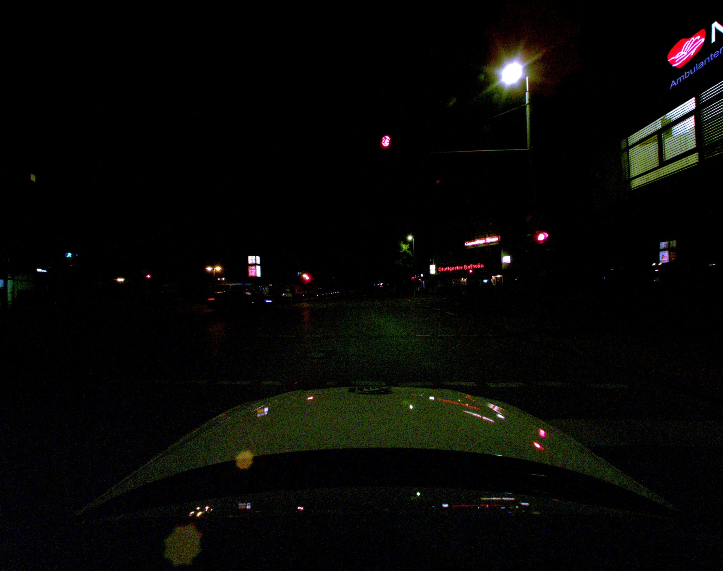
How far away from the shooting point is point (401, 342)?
23.5ft

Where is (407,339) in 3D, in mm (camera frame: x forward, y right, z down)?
(7672, 1170, 1547)

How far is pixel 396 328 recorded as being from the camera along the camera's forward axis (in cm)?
942

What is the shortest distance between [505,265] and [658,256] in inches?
773

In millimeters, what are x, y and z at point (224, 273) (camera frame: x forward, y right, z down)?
(29972, -15728, -1193)

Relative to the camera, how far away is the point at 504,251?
33.0m

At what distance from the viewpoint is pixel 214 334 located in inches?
362

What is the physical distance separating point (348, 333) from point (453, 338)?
3.19m

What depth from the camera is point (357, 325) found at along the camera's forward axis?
10.6m

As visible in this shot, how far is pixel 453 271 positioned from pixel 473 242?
4848mm

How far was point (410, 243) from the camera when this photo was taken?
4015cm

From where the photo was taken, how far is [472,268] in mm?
30537

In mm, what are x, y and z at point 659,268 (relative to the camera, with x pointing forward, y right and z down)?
(13453, 14568, -777)

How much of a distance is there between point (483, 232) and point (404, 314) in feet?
83.0

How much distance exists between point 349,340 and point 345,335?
0.82m

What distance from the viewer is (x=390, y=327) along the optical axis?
32.1ft

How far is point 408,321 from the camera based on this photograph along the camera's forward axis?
11.6 m
